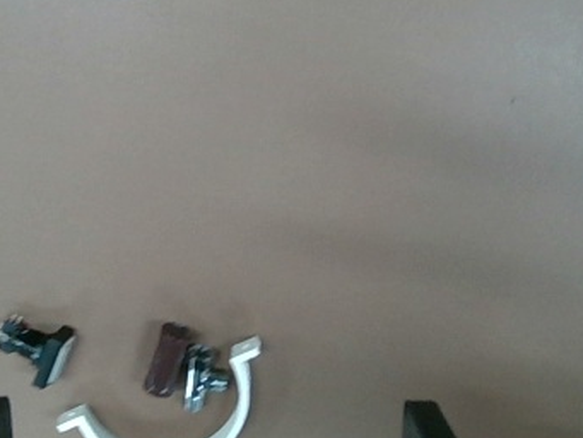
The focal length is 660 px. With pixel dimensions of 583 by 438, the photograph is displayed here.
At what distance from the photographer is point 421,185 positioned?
0.583 metres

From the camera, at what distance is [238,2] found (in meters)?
0.526

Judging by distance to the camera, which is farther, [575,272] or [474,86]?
[575,272]

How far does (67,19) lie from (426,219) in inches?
13.70

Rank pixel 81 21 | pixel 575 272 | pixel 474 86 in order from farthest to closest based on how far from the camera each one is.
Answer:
pixel 575 272 → pixel 474 86 → pixel 81 21

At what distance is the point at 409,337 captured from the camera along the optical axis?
623 millimetres

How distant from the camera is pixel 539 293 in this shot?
24.48 inches

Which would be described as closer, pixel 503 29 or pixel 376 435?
pixel 503 29

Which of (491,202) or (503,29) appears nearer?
(503,29)

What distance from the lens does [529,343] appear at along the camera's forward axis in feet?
2.084

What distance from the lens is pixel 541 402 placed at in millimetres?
655

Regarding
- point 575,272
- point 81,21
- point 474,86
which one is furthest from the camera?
point 575,272

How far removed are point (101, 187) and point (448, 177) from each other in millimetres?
300

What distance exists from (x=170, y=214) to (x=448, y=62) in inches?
10.57

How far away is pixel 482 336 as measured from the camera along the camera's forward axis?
0.630m

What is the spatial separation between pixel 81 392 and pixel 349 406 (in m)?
0.252

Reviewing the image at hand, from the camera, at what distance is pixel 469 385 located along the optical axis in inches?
25.32

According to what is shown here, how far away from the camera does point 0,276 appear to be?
22.64 inches

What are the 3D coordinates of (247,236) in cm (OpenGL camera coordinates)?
(-4.0, -1.5, -58.3)

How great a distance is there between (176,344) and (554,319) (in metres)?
0.346

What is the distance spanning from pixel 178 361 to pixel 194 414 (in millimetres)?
73

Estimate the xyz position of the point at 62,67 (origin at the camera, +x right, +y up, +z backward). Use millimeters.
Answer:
(-189, 125, -529)

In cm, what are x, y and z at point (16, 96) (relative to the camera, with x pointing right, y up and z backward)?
(-22.9, 10.2, -53.2)
